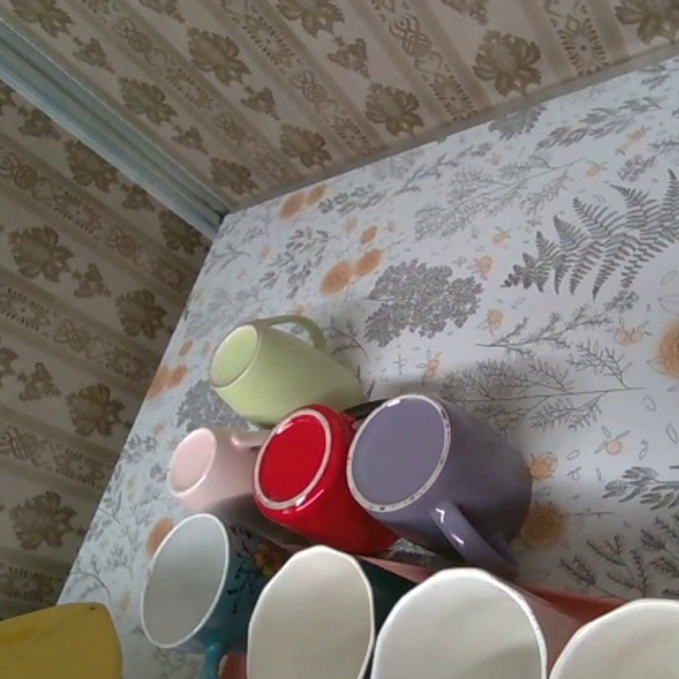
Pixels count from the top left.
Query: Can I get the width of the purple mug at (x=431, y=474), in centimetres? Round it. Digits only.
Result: 8
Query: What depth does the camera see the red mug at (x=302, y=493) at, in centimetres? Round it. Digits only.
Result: 39
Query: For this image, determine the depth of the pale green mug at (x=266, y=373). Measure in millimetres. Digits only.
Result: 462
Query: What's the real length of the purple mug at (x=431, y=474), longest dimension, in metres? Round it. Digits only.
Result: 0.11
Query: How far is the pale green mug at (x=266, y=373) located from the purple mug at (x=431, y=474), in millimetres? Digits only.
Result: 180
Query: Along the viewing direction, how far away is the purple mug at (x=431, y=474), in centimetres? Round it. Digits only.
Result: 34
